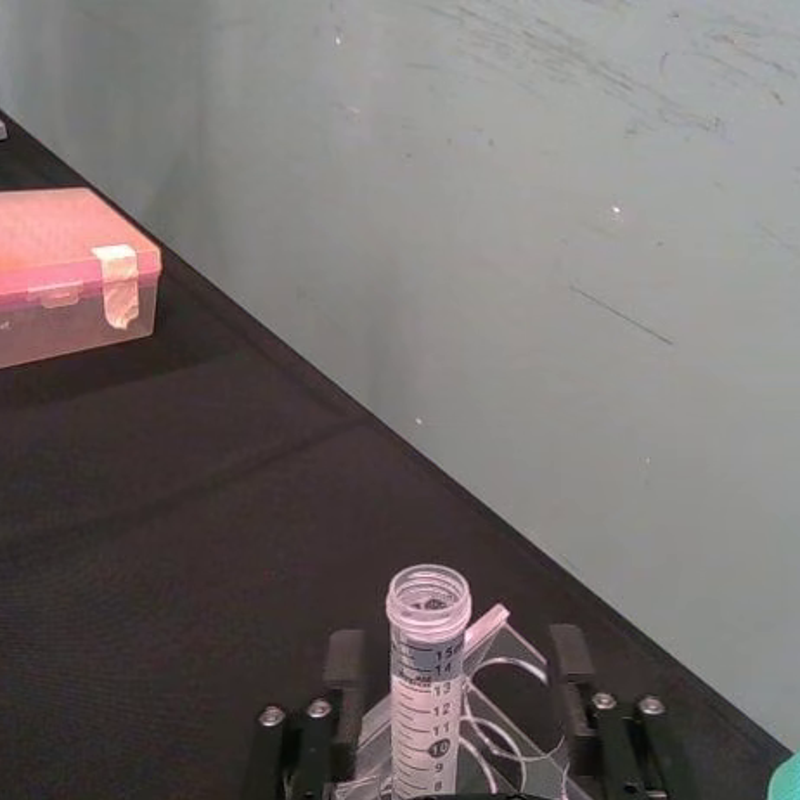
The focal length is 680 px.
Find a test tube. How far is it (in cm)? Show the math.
Pixel: (426, 596)
Edge pixels: (392, 682), (464, 682)
Apparent size = 464 − 392 = 72 px
Physical size ≈ 1.6 cm
Depth = focal length × physical size ÷ apparent size = 680 × 1.6 ÷ 72 = 15.1 cm
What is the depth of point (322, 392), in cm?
39.5
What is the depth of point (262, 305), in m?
1.042
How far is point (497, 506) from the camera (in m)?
0.861
